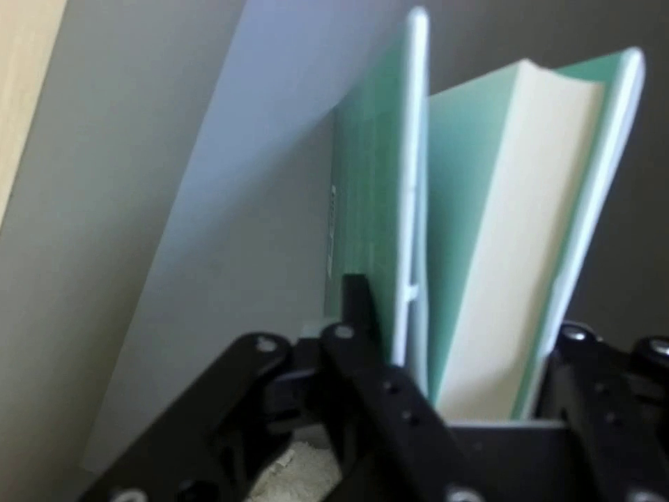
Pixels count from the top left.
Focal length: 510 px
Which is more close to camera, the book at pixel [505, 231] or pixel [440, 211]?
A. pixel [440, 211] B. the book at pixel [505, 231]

B.

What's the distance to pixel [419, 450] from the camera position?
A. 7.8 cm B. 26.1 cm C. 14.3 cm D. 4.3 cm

A.

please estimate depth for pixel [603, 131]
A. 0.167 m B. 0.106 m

B.

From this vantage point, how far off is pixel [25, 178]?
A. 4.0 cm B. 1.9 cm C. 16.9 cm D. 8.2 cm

C.

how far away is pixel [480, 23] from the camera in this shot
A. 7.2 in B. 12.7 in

B.

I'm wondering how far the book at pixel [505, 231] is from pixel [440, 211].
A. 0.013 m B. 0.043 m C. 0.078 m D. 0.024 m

D.

